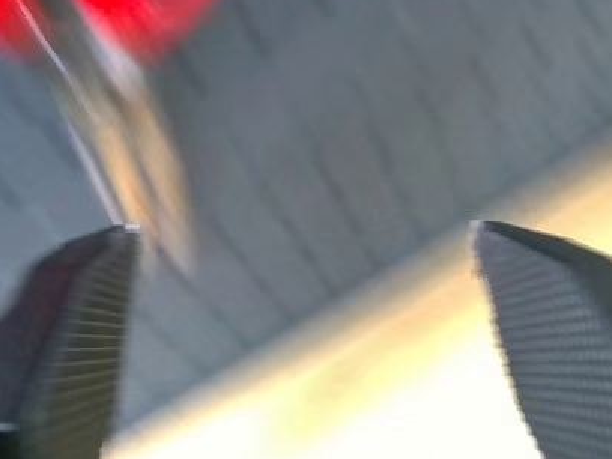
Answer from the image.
In camera coordinates, the surface at column 552, row 151 has a depth of 28.9 cm.
The surface at column 585, row 316 appears at a camera distance of 7.7 cm.
Seen from the camera, the surface at column 381, row 88 lies at a depth of 22.9 cm.
The distance between the lens and the surface at column 533, row 334 is 9.1 cm.
Weighing the surface at column 310, row 18 against the surface at column 513, row 363 for camera distance, the nearer is the surface at column 513, row 363.
The z-distance from the camera to the surface at column 468, row 104 is 25.2 cm.
The estimated distance from the surface at column 533, row 334 to the surface at column 585, row 316 is 1.4 cm.
The Euclidean distance from the surface at column 381, row 88 to the surface at column 513, row 363 measures 15.1 cm.
